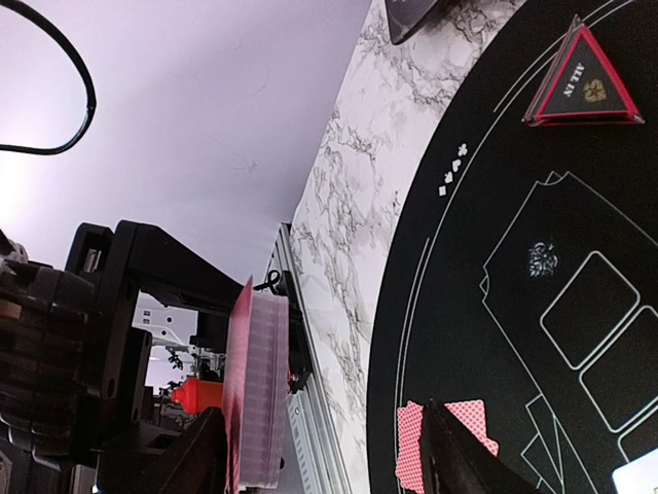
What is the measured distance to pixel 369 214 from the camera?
1.126 ft

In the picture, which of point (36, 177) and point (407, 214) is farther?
point (36, 177)

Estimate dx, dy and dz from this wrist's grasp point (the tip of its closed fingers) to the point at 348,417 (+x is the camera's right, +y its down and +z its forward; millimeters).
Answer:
(26, 117, 225)

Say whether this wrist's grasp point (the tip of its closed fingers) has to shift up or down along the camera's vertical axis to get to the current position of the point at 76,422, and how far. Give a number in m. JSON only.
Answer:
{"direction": "down", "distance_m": 0.018}

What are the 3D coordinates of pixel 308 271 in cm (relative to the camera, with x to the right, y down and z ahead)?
(-1.6, 3.6, 48.6)

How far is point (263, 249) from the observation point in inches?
28.71

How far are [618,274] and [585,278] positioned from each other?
0.057 ft

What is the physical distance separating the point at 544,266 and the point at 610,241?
3.9cm

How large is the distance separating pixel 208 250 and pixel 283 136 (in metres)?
0.295

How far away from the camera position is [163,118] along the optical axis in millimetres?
504

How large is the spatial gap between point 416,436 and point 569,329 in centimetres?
13.6

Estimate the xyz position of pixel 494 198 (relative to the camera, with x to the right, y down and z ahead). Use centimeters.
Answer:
(10.2, -2.7, 19.0)

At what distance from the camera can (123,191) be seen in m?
0.578

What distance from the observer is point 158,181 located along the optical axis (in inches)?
22.81

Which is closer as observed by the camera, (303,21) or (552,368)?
(552,368)

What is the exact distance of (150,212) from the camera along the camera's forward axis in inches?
24.38

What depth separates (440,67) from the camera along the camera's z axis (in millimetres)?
255

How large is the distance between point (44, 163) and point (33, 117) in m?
0.093

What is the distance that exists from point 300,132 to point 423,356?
1.430 ft

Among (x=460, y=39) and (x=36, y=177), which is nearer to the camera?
(x=460, y=39)

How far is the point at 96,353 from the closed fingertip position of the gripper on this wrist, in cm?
8.3

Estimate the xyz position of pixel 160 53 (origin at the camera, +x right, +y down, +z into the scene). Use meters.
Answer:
(-0.234, -0.280, 0.432)

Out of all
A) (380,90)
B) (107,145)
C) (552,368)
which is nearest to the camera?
(552,368)

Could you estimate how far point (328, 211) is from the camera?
1.470 ft

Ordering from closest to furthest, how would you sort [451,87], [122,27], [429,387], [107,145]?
1. [429,387]
2. [451,87]
3. [122,27]
4. [107,145]

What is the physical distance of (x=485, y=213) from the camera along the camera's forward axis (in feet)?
0.641

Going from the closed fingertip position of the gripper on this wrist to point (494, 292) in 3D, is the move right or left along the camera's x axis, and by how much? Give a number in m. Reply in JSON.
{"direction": "right", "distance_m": 0.096}
